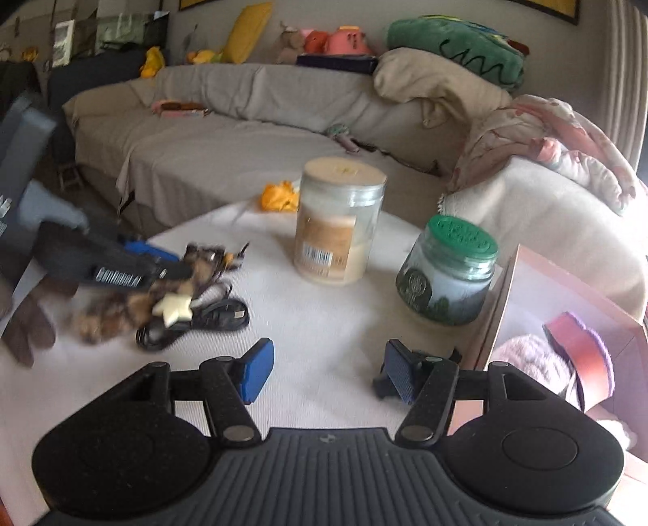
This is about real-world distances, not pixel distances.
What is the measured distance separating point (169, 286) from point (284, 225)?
0.584 ft

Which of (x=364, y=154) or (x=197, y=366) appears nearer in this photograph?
(x=197, y=366)

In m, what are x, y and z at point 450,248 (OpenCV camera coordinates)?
(0.093, -0.019, 0.218)

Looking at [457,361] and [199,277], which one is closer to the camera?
[457,361]

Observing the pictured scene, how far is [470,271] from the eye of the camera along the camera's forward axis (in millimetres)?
215

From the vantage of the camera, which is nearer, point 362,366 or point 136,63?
point 362,366

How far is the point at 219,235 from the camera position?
1.081 feet

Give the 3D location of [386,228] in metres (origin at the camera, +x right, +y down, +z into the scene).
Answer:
(0.076, -0.058, 0.388)

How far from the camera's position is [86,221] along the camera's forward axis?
6.51 inches

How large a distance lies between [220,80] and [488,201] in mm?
1504

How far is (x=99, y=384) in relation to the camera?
161 millimetres

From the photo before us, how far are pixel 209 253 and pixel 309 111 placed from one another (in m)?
1.013

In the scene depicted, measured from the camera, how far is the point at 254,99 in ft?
3.876

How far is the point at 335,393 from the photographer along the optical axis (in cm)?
19.6

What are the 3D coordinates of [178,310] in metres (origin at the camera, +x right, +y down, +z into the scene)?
(-0.110, 0.028, 0.201)

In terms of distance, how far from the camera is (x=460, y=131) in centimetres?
79.7

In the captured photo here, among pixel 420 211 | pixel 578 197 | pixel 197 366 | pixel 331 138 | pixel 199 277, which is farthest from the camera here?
pixel 331 138

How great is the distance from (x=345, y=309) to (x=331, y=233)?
0.068 meters

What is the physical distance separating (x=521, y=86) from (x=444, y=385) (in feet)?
3.839

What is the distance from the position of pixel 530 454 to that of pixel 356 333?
20.1 cm

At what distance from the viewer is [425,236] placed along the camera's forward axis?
9.44 inches

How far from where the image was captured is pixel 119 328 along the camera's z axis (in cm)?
19.0

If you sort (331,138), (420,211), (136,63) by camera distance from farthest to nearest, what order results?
(136,63)
(331,138)
(420,211)
